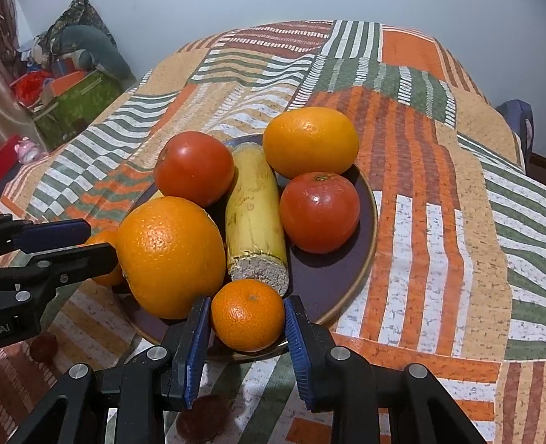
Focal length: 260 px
Out of pixel (391, 195) and pixel (278, 302), which one is the farther away? -> Pixel (391, 195)
Compare the dark purple plate at (364, 222) with pixel (307, 38): which one is closer to the camera? -> The dark purple plate at (364, 222)
What is the depth value of pixel (264, 255)? Answer in centimetres. -> 12.9 centimetres
What's the camera's distance to pixel (263, 353)? Answer in centimetres. -> 11.8 centimetres
Is pixel (65, 118) more than 240 centimetres from where the picture was taken? -> No
How far off is pixel (196, 73) from whoever took this picture? Answer in centimetres. -> 38.7 centimetres
dist the dark purple plate at (364, 222) to pixel (307, 38)? Answer in centimetres. -> 44.0 centimetres
